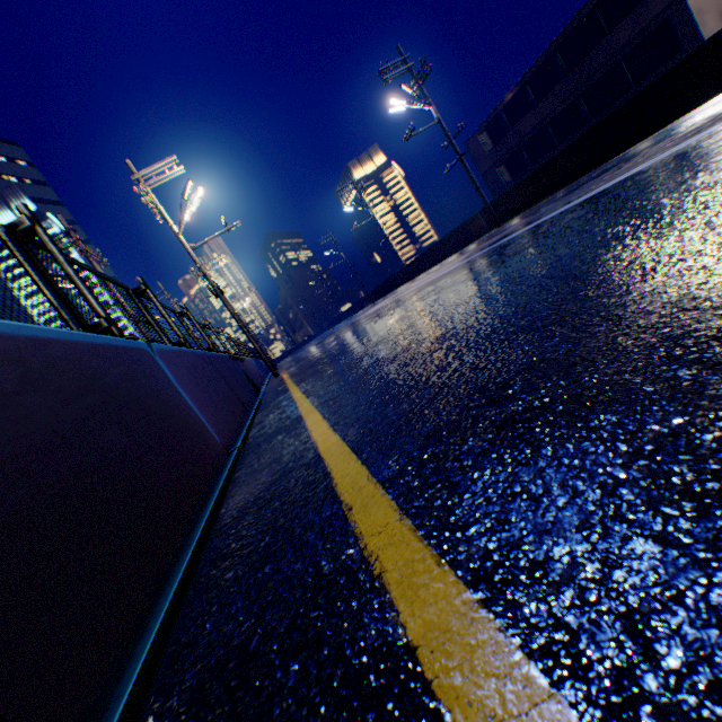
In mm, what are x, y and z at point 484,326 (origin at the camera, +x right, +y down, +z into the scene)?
(798, -222, 2332)

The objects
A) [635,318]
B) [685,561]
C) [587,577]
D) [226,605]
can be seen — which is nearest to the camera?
[685,561]

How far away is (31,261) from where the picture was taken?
2.93 meters

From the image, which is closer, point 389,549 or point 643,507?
point 643,507

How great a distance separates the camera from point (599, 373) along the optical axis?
1.06 meters

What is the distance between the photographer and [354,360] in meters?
4.73

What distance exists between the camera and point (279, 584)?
1.06m

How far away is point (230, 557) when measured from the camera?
56.4 inches

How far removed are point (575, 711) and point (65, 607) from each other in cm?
127

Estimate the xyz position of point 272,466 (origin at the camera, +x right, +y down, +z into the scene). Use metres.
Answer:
(-0.57, 0.68, 2.33)

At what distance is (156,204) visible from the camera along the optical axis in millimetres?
13812

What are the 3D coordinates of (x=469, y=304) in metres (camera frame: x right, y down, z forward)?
(1.03, -0.54, 3.41)

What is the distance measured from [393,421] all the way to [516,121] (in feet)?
108

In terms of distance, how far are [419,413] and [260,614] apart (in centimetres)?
96

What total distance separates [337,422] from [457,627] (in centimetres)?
176

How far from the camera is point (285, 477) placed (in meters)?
1.94

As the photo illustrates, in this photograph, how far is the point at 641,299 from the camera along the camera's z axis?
4.38 feet

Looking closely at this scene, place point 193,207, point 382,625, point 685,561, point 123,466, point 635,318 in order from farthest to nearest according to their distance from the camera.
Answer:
point 193,207 → point 123,466 → point 635,318 → point 382,625 → point 685,561

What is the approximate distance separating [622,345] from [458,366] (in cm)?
85

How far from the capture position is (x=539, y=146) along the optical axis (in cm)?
2631

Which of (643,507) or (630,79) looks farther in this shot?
(630,79)

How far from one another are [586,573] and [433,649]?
0.28 m

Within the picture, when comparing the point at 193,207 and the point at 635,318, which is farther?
the point at 193,207
